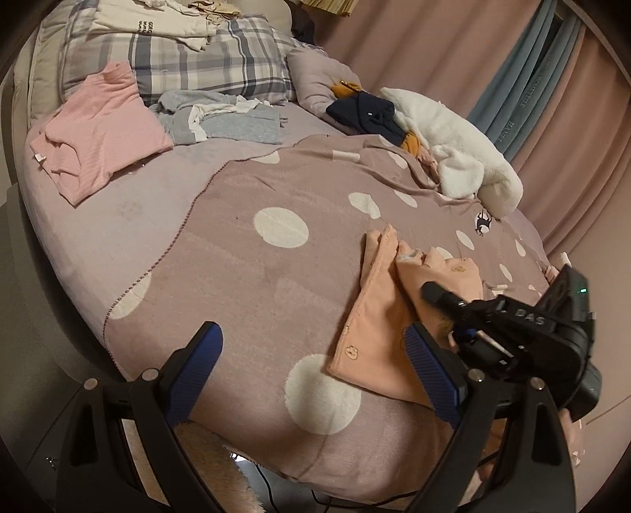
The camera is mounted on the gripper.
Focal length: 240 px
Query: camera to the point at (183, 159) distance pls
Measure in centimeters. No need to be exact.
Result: Approximately 28 centimeters.
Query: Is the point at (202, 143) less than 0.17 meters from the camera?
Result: Nope.
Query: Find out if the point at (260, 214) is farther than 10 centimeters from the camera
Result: Yep.
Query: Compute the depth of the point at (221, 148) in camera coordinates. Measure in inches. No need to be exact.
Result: Approximately 13 inches.
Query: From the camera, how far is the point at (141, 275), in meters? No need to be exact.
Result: Approximately 0.16 meters.
